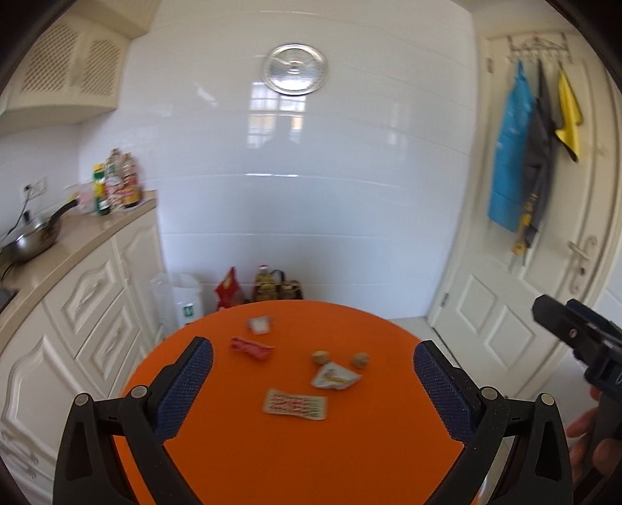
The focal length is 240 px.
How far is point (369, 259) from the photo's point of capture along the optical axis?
1442mm

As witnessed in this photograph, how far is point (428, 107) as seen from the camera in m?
1.026

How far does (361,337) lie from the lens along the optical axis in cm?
48.7

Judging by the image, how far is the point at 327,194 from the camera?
125.4 centimetres

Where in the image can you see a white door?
[544, 272]

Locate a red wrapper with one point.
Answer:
[252,347]

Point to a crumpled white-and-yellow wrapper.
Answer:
(333, 378)

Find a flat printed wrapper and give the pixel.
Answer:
[294, 404]

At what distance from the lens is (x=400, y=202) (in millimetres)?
1284

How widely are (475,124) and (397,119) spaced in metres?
0.571

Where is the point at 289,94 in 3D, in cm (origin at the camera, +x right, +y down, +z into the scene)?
(-8.7, -82.1, 100.2)

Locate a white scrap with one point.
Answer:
[259, 324]

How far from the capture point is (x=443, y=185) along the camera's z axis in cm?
123.4

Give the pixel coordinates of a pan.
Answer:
[33,239]

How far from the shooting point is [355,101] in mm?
1028

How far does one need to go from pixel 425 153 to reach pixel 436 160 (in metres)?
0.088

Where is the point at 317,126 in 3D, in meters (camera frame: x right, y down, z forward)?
(0.056, -0.671, 1.088)

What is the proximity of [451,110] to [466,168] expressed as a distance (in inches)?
14.64

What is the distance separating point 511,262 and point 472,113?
931 mm

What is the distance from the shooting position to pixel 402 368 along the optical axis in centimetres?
40.1

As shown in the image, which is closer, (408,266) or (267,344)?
(267,344)

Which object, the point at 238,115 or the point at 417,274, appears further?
the point at 417,274

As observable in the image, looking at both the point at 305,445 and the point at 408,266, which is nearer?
the point at 305,445
